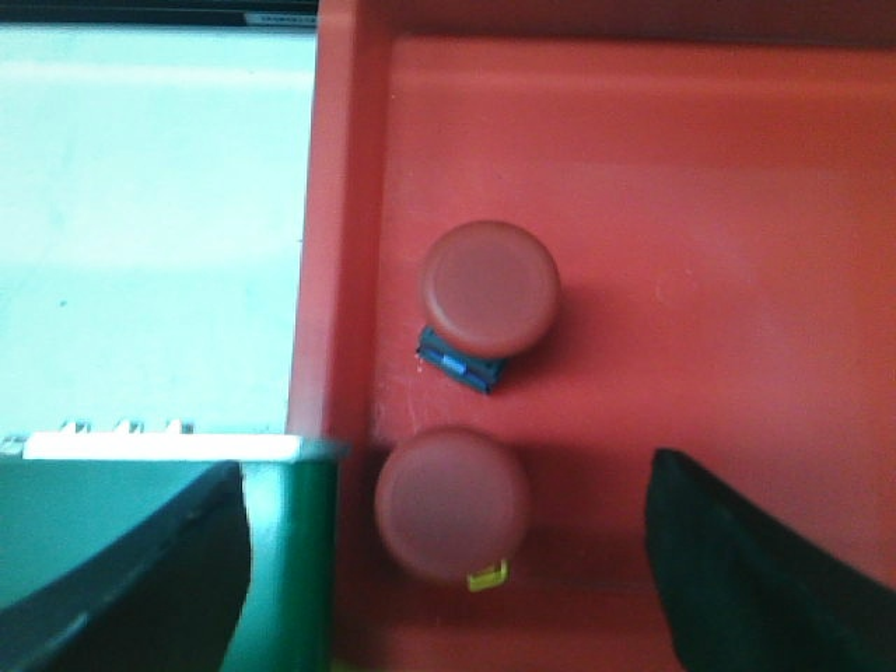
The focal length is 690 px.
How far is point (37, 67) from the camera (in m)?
0.282
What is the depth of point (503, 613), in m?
0.213
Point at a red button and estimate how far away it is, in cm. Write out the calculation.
Pixel: (490, 283)
Opposite edges: (422, 289), (559, 289)
Size in the image = 559 − 422 = 137 px
Physical size ≈ 3.6 cm
Distance = focal length × physical size ÷ size in the image = 690 × 3.6 ÷ 137 = 18.1 cm
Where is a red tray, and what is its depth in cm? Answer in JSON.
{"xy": [704, 188], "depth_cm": 27.0}
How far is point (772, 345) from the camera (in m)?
0.255
